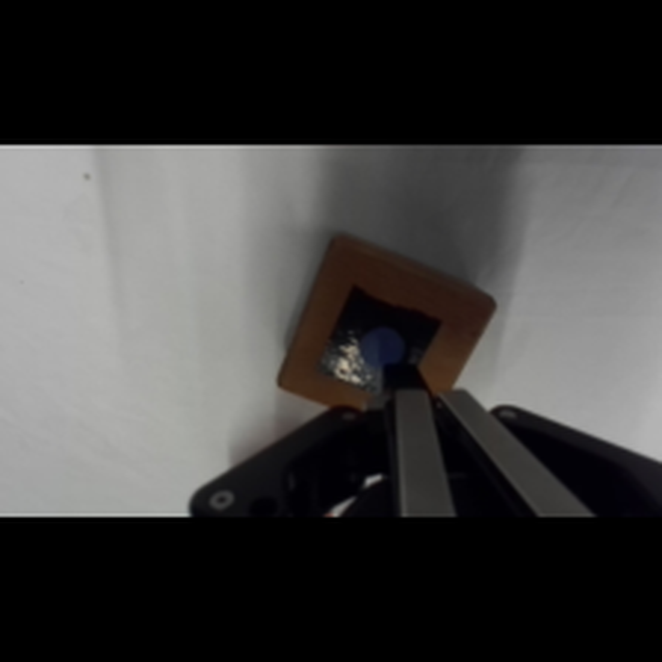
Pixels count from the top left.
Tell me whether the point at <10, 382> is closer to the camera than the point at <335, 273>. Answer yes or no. No
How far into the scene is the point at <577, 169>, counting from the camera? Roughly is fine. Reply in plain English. The camera is separated from the point at <577, 169> by 193 mm.
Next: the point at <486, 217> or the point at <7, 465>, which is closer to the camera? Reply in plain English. In this photo, of the point at <486, 217> and the point at <7, 465>, the one closer to the camera is the point at <486, 217>.
